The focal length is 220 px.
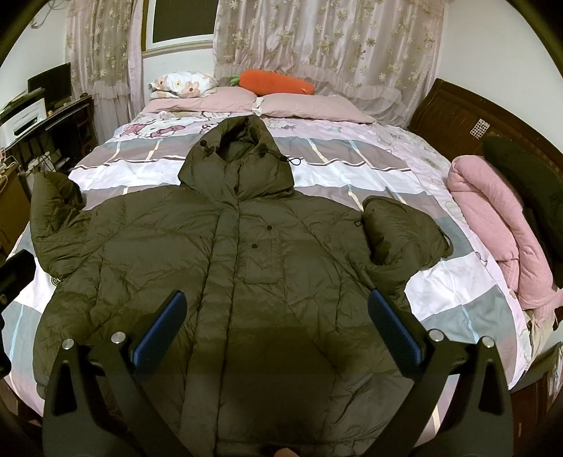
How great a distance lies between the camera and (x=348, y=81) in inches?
45.93

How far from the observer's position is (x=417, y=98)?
1189 millimetres

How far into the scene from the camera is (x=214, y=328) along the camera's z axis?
0.248 metres

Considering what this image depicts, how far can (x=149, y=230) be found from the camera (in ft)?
1.127

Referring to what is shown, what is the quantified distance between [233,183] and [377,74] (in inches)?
56.49

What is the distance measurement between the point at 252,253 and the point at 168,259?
14.2cm

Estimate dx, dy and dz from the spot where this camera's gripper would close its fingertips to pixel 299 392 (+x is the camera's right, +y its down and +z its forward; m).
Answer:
(0.022, 0.148, 0.063)

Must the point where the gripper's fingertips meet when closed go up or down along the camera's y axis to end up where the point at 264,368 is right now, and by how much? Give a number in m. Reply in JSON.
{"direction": "down", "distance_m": 0.125}

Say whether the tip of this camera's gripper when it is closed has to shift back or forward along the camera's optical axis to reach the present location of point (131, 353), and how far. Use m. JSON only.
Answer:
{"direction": "back", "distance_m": 0.075}

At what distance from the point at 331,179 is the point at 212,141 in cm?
32.7

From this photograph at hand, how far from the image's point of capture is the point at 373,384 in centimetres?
19.9

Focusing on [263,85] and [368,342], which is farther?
[263,85]

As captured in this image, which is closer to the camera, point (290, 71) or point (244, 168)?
point (244, 168)

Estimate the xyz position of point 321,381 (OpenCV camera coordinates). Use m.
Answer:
(0.050, 0.180, 0.206)

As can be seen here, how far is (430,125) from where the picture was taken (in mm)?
1171

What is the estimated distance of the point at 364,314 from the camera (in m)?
0.285

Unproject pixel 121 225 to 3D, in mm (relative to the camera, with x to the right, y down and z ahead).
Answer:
(-302, -7, 337)

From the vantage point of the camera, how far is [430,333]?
0.063m

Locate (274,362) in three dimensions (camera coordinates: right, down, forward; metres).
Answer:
(-0.005, 0.159, 0.222)

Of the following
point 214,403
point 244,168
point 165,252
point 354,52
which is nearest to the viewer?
point 214,403

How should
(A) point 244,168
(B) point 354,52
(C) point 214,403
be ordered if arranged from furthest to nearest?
(B) point 354,52 → (A) point 244,168 → (C) point 214,403

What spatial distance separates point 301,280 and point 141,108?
1.636m

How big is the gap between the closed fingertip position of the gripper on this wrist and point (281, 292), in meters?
0.190

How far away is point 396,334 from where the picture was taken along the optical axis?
75 millimetres

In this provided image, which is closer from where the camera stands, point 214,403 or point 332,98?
point 214,403

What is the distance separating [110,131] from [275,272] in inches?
64.27

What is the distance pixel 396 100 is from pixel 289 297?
5.327 feet
